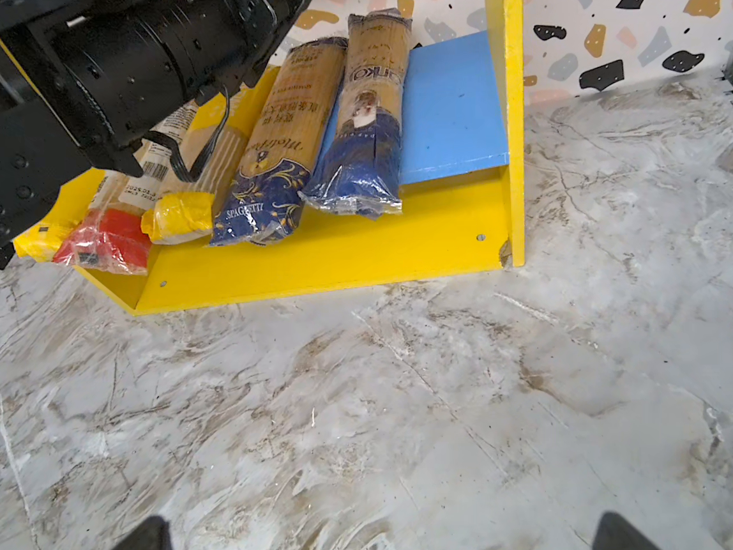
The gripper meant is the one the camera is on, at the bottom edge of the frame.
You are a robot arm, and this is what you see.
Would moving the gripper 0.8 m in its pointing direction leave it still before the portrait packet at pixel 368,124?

No

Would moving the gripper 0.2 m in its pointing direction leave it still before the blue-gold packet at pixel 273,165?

Yes

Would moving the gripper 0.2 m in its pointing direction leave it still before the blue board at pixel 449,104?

Yes

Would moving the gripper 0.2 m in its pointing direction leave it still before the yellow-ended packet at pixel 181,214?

Yes

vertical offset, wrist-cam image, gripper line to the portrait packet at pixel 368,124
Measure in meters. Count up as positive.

0.041

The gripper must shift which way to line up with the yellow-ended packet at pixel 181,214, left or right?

left

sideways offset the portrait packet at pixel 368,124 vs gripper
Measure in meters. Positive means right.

-0.009

